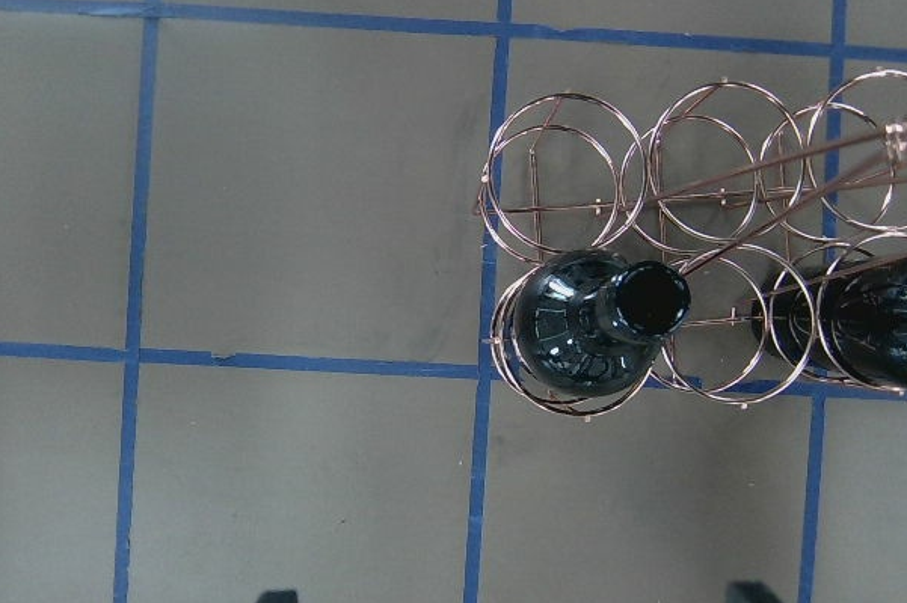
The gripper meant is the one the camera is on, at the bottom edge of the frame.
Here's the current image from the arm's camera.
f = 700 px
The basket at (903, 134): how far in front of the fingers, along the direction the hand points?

The fingertips would draw even with the basket at (903, 134) after a forward move of 26 millimeters.

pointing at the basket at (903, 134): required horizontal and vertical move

Lining the jaws up with the basket at (903, 134) requires a translation of 102 millimeters to the right and 110 millimeters up.

